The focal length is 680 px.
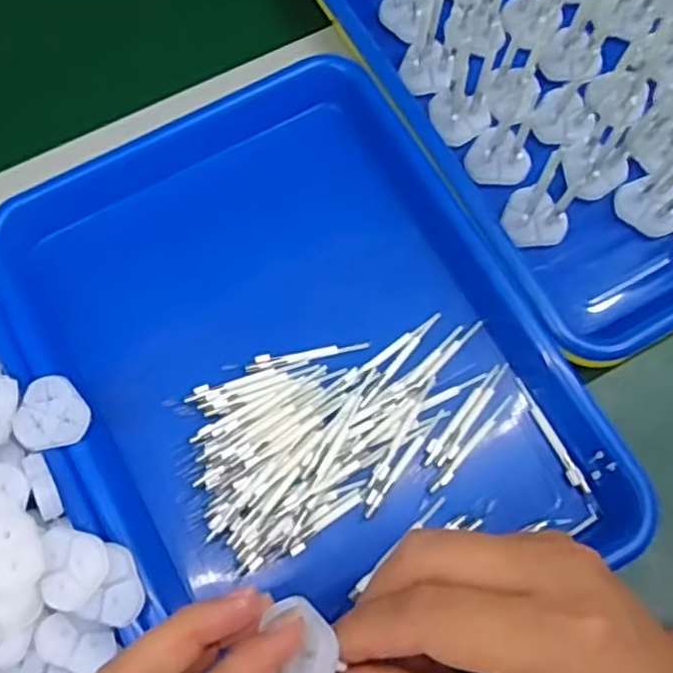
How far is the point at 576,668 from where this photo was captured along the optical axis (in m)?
0.211

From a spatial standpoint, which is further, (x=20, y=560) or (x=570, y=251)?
(x=570, y=251)

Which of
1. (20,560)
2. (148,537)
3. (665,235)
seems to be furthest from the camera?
(665,235)

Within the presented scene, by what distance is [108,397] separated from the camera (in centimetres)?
38.1

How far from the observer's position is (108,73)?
0.732 meters

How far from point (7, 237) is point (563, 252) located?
1.046ft

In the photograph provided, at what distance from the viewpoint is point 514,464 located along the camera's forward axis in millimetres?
372

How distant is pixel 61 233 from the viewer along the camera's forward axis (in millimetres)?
395

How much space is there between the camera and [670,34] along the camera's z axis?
42.2cm

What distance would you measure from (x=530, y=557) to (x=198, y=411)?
0.200 m

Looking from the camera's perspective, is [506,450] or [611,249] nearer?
[506,450]

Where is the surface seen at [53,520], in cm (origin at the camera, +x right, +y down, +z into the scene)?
(-14.1, 9.2, 33.4)

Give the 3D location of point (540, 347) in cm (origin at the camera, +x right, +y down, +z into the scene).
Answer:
(10.8, 0.6, 36.4)

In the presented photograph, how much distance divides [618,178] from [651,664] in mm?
277

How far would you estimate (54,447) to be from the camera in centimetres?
34.0

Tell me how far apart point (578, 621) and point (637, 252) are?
0.864ft

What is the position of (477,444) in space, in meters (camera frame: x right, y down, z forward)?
(0.076, 0.058, 0.368)

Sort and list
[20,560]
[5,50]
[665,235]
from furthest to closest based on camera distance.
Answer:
[5,50] > [665,235] > [20,560]

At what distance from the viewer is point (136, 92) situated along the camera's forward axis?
0.743 metres

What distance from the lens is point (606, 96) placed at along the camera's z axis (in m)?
0.414

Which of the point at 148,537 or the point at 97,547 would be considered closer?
the point at 97,547

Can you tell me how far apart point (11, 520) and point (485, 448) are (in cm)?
24.1

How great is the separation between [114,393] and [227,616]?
0.182m
